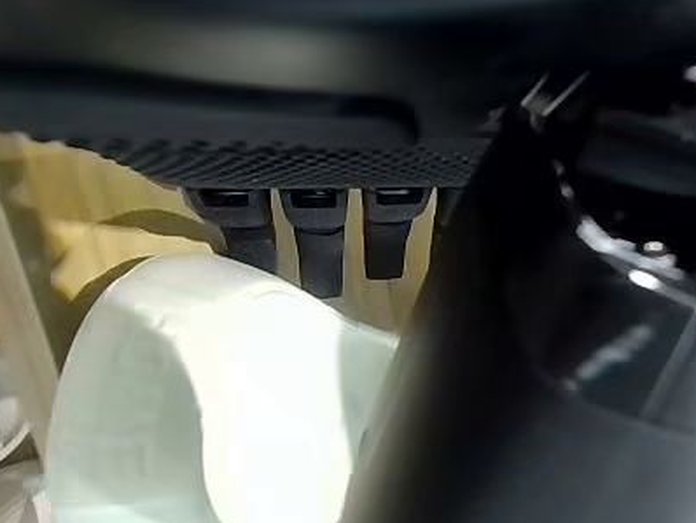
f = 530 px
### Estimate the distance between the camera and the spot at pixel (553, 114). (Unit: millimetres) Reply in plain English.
Looks like 56mm.

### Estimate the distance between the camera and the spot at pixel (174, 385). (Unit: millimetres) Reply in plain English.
Looks like 117mm.

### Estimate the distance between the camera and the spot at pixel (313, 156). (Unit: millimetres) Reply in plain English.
Looks like 77mm.

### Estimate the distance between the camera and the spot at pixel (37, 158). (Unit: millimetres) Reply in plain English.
Looks like 126mm.

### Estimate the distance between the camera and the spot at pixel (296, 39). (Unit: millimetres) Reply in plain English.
Looks like 50mm.

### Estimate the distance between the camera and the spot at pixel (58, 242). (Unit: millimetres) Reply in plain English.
Looks like 133mm.

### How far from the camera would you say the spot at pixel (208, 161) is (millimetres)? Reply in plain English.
That's 80mm.

